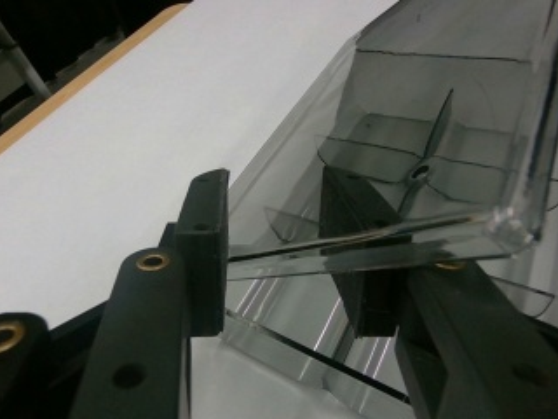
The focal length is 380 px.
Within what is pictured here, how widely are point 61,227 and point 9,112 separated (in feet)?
7.024

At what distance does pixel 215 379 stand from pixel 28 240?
6.91 inches

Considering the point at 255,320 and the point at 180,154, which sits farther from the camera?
the point at 180,154

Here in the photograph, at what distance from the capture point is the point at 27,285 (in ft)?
0.723

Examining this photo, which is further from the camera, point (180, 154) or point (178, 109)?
point (178, 109)

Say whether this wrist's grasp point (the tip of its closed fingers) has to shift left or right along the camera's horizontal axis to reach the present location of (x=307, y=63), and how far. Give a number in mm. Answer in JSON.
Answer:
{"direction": "right", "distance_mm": 28}

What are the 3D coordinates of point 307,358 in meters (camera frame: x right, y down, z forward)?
(0.009, 0.048, 0.123)

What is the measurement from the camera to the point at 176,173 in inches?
10.52

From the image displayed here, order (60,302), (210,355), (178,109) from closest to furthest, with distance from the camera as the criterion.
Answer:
1. (210,355)
2. (60,302)
3. (178,109)

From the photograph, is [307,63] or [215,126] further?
[307,63]

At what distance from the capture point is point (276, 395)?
157 millimetres

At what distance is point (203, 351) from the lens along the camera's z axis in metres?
0.174

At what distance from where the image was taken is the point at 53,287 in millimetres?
216

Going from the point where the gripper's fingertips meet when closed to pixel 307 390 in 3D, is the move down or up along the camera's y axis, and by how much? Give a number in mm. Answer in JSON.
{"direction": "down", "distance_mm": 79}

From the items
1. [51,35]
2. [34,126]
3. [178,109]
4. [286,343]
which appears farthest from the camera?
[51,35]

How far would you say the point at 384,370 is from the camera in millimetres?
155

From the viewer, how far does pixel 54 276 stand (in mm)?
221

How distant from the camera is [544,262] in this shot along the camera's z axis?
16.9 centimetres

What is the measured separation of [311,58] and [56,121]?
25.3cm

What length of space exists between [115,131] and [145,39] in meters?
0.247

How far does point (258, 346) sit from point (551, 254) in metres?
0.133

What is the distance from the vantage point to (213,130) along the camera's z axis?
0.296 meters

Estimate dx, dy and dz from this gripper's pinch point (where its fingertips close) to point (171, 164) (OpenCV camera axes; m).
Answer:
(-0.076, -0.028, 0.167)

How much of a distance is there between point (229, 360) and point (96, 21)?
2912 millimetres

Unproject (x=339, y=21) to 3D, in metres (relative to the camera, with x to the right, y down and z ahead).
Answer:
(0.059, -0.187, 0.382)

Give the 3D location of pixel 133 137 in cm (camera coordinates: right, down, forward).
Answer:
(-12.3, -6.1, 31.0)

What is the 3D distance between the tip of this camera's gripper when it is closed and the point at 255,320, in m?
0.091
